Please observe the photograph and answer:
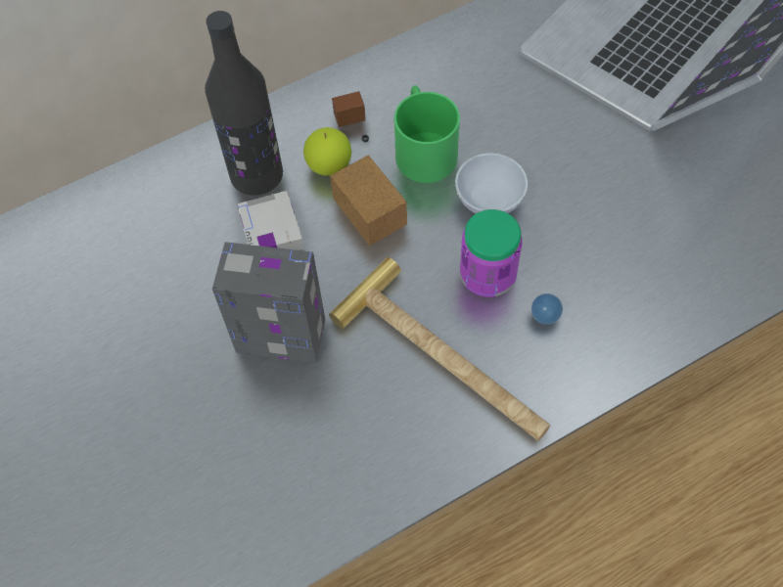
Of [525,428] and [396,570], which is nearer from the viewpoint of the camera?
[525,428]

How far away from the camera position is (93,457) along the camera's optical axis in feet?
4.041

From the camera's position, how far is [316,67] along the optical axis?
183.4cm

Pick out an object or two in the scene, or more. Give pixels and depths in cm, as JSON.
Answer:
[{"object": "bottle", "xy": [241, 112], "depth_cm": 125.4}, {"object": "jar", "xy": [490, 252], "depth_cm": 123.4}]

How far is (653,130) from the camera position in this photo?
4.739ft

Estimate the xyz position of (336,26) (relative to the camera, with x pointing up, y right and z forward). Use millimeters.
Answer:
(468, -97, 1777)

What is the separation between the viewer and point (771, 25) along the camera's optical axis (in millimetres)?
1375

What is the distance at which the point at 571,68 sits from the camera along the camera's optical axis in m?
1.490

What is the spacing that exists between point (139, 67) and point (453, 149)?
0.564 metres

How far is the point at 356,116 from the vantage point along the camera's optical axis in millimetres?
1454

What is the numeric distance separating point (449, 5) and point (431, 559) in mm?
1105

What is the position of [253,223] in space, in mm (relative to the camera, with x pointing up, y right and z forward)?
(94, -185, 1354)

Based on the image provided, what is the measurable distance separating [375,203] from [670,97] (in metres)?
0.473

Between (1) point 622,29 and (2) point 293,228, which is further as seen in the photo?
(1) point 622,29

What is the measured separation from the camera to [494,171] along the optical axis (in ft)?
4.600

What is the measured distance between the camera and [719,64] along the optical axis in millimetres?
1422

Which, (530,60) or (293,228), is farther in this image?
(530,60)

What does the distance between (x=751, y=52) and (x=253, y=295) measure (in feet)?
2.424
